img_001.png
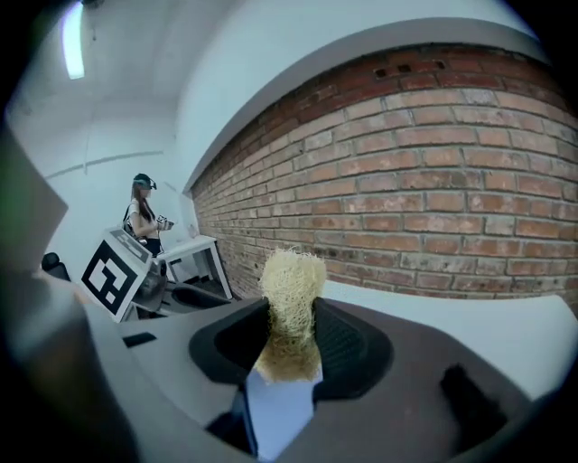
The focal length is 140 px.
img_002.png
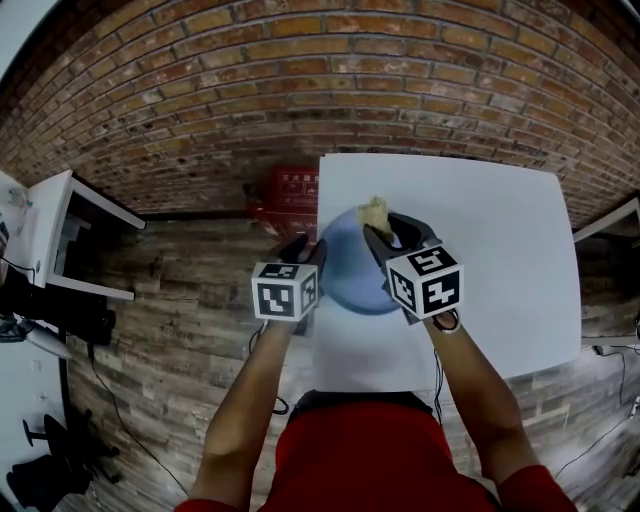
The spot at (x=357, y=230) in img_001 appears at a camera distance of 1.4ft.
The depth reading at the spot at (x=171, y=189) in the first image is 5.2ft.
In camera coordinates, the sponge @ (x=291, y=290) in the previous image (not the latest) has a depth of 0.3ft.
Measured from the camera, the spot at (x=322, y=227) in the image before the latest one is 1.7ft away.
